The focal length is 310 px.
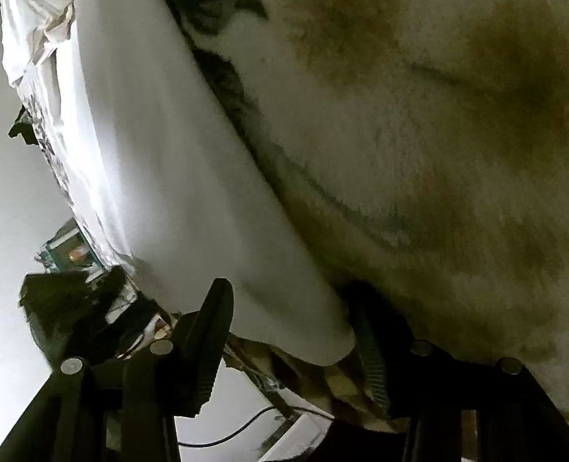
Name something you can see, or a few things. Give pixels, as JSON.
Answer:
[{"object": "garment", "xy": [150, 146]}, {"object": "dark cable", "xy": [232, 436]}, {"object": "bedspread", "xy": [446, 115]}]

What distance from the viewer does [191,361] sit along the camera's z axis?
0.080 meters

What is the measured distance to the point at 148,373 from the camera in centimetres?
6.9

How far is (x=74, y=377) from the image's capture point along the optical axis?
2.49 inches

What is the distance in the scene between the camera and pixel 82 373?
0.066 metres

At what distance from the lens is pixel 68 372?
6.5 centimetres
